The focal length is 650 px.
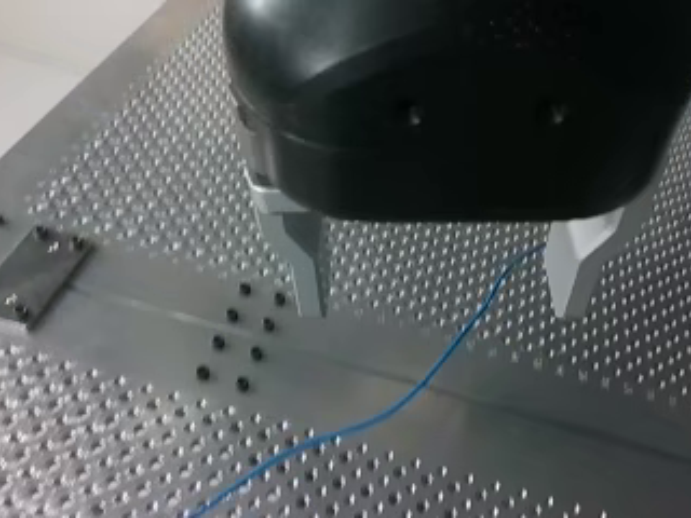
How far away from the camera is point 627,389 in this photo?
0.54m

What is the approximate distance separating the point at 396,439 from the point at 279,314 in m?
0.14

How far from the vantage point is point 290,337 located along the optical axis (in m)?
0.53

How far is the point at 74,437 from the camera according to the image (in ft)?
1.47

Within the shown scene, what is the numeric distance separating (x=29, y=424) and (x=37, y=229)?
181mm

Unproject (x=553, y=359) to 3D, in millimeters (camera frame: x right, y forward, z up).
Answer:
(180, 554, -87)

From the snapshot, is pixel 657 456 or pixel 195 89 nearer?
pixel 657 456

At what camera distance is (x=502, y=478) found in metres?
0.47

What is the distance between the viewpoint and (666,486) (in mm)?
484

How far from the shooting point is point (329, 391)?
0.50 meters

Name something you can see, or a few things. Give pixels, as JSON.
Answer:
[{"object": "thin blue cable", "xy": [432, 374]}]

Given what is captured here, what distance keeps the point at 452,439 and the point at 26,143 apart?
1.554 ft

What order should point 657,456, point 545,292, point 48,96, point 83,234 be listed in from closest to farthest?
point 657,456
point 83,234
point 545,292
point 48,96

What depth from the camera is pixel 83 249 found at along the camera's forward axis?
55.7 cm

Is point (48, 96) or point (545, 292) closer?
point (545, 292)

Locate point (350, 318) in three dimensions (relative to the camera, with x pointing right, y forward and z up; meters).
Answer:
(0.005, 0.552, -0.050)

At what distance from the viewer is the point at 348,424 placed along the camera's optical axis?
48.1 centimetres

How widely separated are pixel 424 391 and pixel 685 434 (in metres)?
0.22
